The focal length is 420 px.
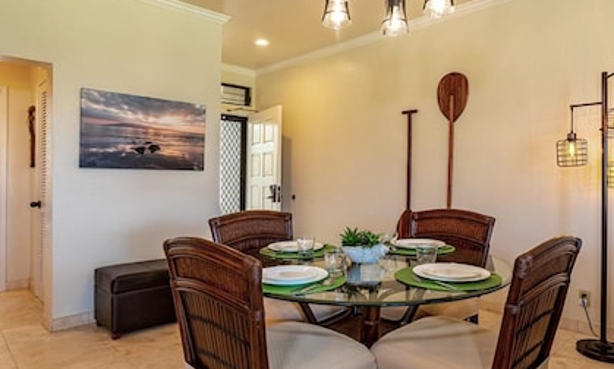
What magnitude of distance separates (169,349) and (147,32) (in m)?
2.48

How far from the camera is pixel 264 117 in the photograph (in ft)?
17.6

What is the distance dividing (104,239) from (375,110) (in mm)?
2720

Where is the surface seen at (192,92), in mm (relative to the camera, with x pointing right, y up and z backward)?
(-994, 808, -3839)

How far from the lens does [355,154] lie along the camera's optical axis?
452 cm

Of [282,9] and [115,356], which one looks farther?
[282,9]

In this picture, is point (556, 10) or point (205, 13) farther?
point (205, 13)

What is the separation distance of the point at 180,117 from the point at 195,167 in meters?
0.45

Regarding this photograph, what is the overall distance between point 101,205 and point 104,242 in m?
0.29

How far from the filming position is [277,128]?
16.7 feet

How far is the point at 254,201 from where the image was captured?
5563 mm

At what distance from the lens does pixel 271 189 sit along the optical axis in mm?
5118

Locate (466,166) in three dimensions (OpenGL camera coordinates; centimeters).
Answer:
(140, 16, -355)

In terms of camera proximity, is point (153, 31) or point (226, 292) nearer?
point (226, 292)

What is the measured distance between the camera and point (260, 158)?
5455 mm

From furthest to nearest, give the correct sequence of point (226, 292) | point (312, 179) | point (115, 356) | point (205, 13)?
point (312, 179), point (205, 13), point (115, 356), point (226, 292)

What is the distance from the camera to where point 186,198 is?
3.84 meters

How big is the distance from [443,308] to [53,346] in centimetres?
257

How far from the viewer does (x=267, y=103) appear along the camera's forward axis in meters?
5.68

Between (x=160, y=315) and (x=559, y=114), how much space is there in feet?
11.0

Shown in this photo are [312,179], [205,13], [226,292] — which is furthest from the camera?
[312,179]

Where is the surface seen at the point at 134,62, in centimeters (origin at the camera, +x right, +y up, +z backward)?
(-137, 98, -352)

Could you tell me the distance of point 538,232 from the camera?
10.2ft
